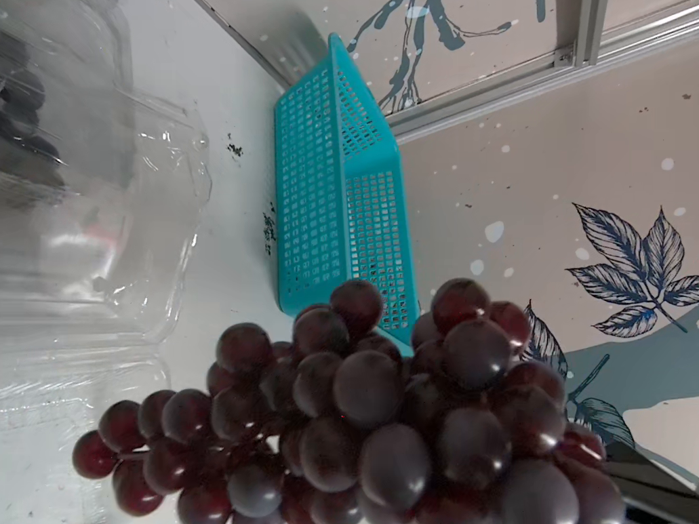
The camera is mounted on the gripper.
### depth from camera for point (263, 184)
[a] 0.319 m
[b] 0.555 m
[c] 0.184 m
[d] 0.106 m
b

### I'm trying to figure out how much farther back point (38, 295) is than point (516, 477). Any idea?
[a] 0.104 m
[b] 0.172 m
b

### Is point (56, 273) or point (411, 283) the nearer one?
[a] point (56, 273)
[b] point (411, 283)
a

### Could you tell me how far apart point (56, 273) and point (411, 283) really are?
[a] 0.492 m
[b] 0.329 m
a

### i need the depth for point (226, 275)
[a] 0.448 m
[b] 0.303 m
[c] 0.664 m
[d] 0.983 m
a

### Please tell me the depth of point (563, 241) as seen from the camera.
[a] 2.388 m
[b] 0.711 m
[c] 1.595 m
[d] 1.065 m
b

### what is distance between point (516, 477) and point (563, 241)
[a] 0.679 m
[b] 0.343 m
a

